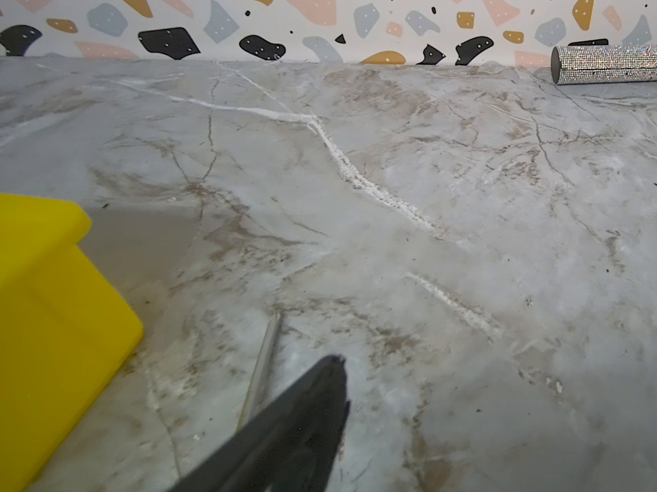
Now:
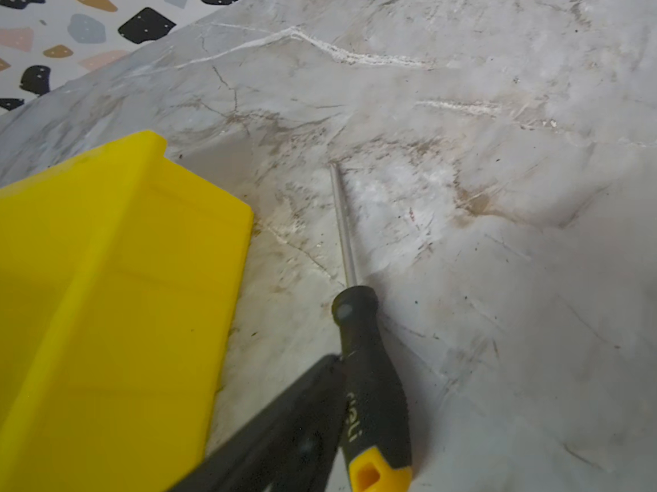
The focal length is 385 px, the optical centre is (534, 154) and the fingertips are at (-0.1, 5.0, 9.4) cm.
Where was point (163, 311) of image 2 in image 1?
out of view
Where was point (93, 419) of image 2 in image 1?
out of view
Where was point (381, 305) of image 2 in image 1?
out of view
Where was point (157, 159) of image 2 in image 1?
[63, 247]
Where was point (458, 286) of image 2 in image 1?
out of view
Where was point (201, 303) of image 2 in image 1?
out of view
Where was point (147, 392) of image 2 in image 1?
out of view
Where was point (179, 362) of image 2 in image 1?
out of view
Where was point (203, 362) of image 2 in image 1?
out of view
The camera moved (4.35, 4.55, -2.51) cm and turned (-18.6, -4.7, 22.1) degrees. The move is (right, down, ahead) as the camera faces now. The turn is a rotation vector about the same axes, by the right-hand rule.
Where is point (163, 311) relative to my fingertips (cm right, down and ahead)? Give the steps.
Match in image 1: out of view, so can't triangulate
Estimated depth ≈ 18.5 cm
Right of the camera ≈ -17.9 cm
Down from the camera ≈ 7.1 cm
From the fingertips = (right, down, depth) − fingertips = (-17.9, 7.1, 18.5) − (-0.1, 5.0, 9.4) = (-17.8, 2.1, 9.1) cm
Would closing now pinch that exact spot? no
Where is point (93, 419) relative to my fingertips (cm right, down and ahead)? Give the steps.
Match in image 1: out of view, so can't triangulate
Estimated depth ≈ 14.9 cm
Right of the camera ≈ -17.2 cm
Down from the camera ≈ 9.7 cm
From the fingertips = (right, down, depth) − fingertips = (-17.2, 9.7, 14.9) − (-0.1, 5.0, 9.4) = (-17.1, 4.7, 5.5) cm
Would closing now pinch that exact spot? no
